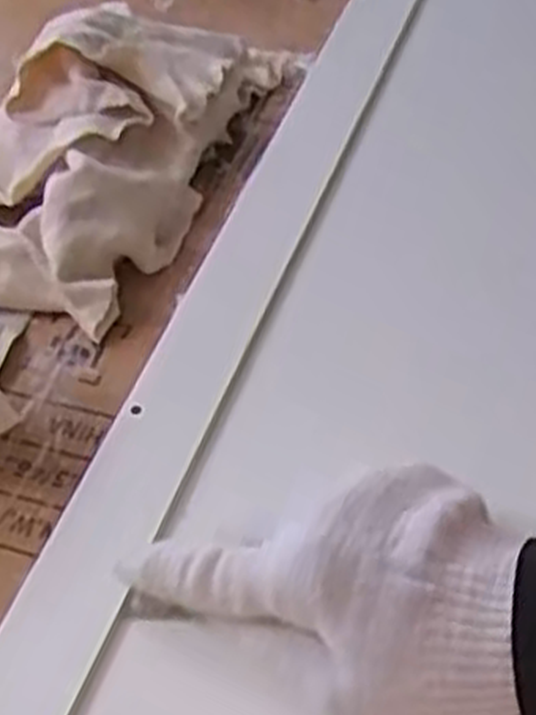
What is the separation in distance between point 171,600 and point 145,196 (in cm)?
22.4

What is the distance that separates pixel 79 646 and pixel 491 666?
147 millimetres

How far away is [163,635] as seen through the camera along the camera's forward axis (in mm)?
387

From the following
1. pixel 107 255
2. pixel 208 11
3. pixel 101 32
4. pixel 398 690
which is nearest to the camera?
pixel 398 690

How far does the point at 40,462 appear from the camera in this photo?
45.3 cm

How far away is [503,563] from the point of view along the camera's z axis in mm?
349

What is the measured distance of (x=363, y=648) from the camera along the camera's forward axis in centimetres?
33.2

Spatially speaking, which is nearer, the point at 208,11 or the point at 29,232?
the point at 29,232

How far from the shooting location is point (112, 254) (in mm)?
510

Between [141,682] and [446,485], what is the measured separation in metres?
0.131

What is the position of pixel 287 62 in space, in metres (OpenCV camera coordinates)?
(0.012, -0.172, 0.627)

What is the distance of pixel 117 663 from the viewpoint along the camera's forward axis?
38.4cm

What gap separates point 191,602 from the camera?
0.372 meters

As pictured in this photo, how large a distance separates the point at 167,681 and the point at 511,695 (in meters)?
0.125

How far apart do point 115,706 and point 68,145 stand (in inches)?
10.78

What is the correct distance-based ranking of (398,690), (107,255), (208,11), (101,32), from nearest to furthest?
(398,690), (107,255), (101,32), (208,11)

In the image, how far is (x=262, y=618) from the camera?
0.354 metres

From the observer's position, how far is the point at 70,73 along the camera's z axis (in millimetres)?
548

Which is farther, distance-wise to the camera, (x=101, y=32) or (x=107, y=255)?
(x=101, y=32)

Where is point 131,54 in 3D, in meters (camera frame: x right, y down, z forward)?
(-0.069, -0.154, 0.551)

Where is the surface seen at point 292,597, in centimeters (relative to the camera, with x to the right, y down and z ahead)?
(0.8, 7.9, 34.3)

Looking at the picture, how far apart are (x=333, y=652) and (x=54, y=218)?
0.858 feet
